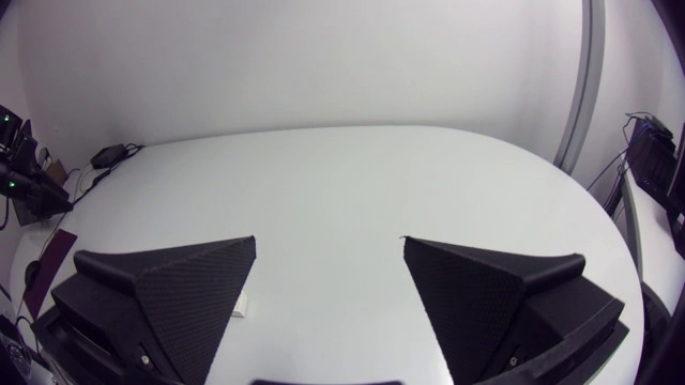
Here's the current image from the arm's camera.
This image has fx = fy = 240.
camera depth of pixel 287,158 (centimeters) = 59.6
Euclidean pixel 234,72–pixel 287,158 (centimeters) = 33.4
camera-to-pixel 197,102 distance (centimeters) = 71.3
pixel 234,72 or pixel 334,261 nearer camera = pixel 334,261
